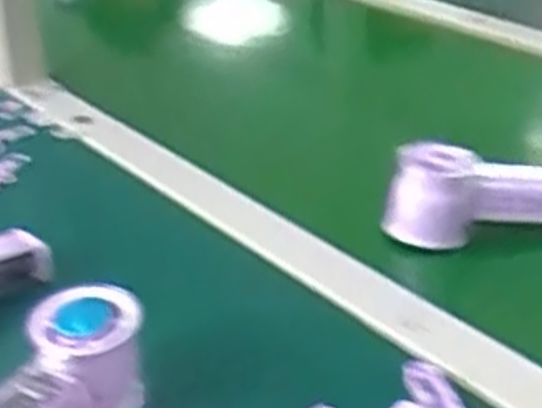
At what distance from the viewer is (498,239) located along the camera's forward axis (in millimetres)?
682

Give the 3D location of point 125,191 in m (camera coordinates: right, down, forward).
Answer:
(-0.111, -0.009, 0.734)

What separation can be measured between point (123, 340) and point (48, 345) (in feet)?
0.13

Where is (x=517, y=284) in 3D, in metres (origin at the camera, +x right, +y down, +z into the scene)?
(0.171, 0.055, 0.688)

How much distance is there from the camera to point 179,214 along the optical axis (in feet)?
2.36

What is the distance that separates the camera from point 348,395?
24.44 inches

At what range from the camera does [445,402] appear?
528 mm

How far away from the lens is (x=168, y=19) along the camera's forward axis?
1.66 m

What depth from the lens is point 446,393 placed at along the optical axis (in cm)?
53.1

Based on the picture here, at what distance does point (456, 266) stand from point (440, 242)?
0.02 m

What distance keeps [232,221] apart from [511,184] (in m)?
0.20

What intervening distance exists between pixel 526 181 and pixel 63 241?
0.35 m

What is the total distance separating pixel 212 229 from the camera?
2.319 ft

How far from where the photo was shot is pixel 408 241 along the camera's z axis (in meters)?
0.68

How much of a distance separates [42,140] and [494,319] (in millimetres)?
390

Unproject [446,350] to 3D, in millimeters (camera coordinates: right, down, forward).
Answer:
(106, 88, 597)

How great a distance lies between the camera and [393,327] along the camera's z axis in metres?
0.62
